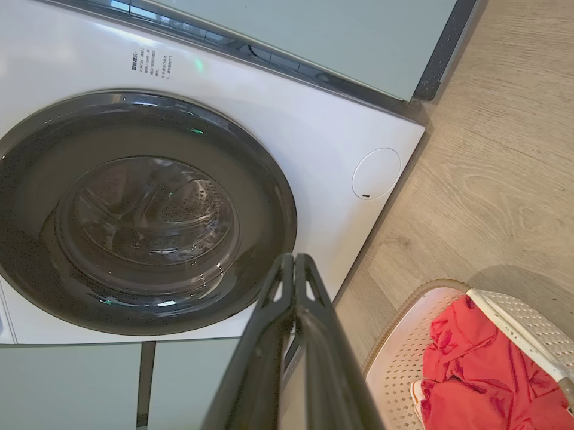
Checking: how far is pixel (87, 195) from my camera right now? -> approx. 47.6 centimetres
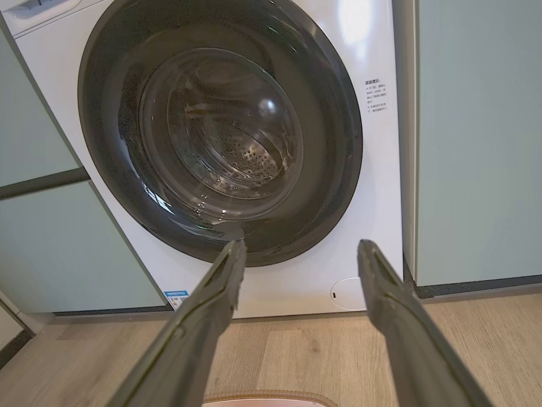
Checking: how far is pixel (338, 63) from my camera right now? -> approx. 38.8 centimetres
